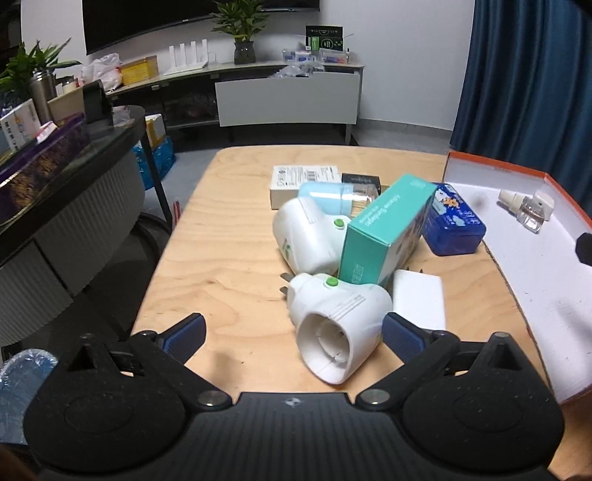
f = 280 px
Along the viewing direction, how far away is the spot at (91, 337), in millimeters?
80 millimeters

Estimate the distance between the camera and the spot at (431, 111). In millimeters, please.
1436 millimeters

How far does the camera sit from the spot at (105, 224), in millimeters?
413 millimeters

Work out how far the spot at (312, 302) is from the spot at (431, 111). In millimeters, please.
1801 millimeters

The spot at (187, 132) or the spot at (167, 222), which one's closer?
the spot at (167, 222)

